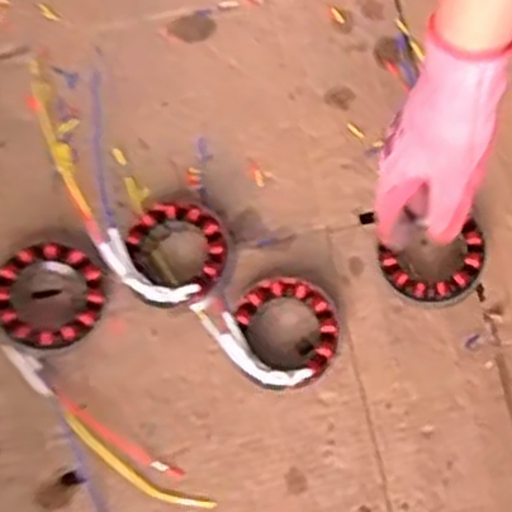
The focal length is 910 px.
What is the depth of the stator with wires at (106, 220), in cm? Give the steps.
Endpoints: (37, 58), (166, 307)
Actual size ≈ 22.9 cm
Size in pixels = √((166 - 37)² + (307 - 58)²) = 280 px
Depth = focal length · actual size / size in pixels = 910 · 22.9 / 280 = 74.4 cm
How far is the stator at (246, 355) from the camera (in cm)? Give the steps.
Endpoints: (188, 307), (336, 308)
Actual size ≈ 11.6 cm
Size in pixels = √((336 - 188)² + (308 - 307)²) = 148 px
Depth = focal length · actual size / size in pixels = 910 · 11.6 / 148 = 71.3 cm
